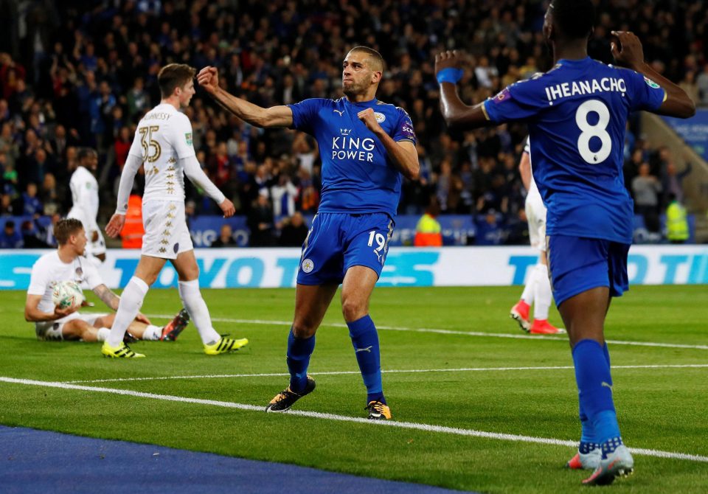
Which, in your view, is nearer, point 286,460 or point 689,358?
point 286,460

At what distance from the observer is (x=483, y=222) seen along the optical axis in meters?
27.9

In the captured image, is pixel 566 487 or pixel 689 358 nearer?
pixel 566 487

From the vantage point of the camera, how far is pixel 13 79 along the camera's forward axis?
88.6ft

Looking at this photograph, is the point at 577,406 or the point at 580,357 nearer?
the point at 580,357

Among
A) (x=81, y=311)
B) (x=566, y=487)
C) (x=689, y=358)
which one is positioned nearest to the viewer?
(x=566, y=487)

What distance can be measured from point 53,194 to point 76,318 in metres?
12.0

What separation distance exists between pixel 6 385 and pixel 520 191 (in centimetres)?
2007

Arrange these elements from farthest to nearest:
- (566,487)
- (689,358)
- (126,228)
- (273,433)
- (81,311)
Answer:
1. (126,228)
2. (81,311)
3. (689,358)
4. (273,433)
5. (566,487)

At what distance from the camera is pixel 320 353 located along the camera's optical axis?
12.2m

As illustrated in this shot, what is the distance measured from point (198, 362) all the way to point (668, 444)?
212 inches

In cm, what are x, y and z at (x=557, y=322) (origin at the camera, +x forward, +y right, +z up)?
(1633, 257, -95)

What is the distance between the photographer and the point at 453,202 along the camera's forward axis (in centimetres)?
2806

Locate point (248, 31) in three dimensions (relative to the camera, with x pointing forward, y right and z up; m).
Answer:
(30.88, -2.51, 5.14)

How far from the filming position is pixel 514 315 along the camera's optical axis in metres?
14.5

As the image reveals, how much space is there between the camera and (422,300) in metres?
20.7

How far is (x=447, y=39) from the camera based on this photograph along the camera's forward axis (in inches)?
1320

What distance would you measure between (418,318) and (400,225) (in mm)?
10438

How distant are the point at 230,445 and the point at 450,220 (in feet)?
69.6

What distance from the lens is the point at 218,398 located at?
875cm

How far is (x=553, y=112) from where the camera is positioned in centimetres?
599

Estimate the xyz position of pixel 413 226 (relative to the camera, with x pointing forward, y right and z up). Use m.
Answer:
(27.31, 1.25, 0.43)

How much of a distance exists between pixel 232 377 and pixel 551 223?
181 inches
